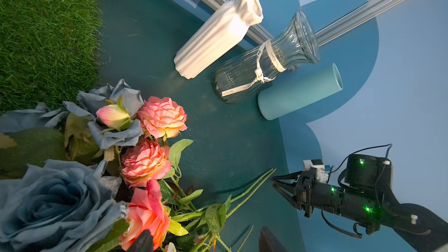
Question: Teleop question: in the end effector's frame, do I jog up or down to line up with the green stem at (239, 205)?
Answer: down

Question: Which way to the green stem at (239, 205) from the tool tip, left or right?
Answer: right

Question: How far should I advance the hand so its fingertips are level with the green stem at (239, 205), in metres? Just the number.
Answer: 0.219

